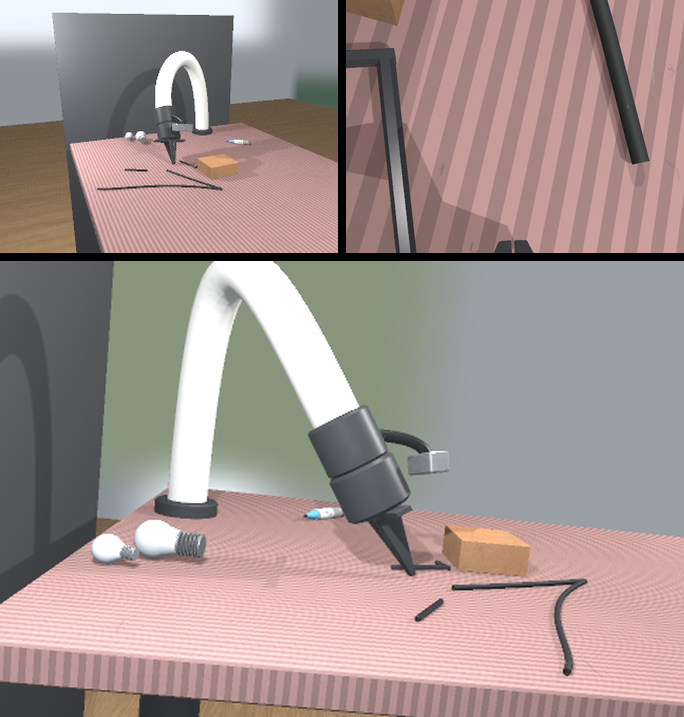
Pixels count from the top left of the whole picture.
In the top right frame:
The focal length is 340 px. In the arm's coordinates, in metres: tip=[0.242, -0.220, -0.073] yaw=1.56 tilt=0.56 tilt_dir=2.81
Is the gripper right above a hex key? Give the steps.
Hex key: pixel (391, 146)
Going straight down, the gripper lands at: (511, 245)
Gap right in the image ≈ -0.038 m
Gap up in the image ≈ 0.034 m
Image right, in the arm's axes = (cos(yaw), sin(yaw)) = (cos(1.56), sin(1.56)) = (0.011, 1.000)
Image up, in the arm's axes = (-sin(yaw), cos(yaw)) = (-1.000, 0.011)
Move = gap right × image right + gap up × image up = -0.038 × (0.011, 1.000) + 0.034 × (-1.000, 0.011) = (-0.034, -0.038) m
New position = tip + move = (0.242, -0.220) + (-0.034, -0.038) = (0.208, -0.258) m
Distance to move = √((-0.034)² + (-0.038)²) = 0.051 m
Lined up (within 0.02 m)? 0.051 ≥ 0.02, so no
